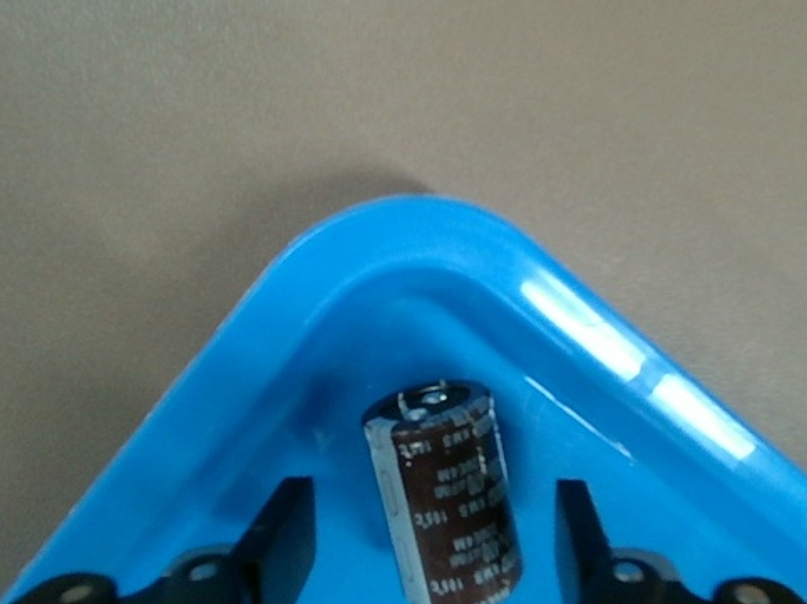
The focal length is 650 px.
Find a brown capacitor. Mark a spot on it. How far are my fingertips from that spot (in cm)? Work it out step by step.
Where the fingertips would meet: pixel (433, 531), depth ≈ 16.4 cm
Brown capacitor: pixel (449, 506), depth ≈ 13.3 cm
Ahead = object depth − fingertip depth = 13.3 − 16.4 = -3.1 cm
Right of the fingertips ≈ 0.5 cm
Down from the fingertips ≈ -1.7 cm
Straight-line distance = √(ahead² + right² + down²) = √((-3.1)² + 0.5² + (-1.7)²) = 3.6 cm
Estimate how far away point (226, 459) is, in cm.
14.3
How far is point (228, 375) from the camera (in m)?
0.120
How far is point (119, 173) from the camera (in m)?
0.144
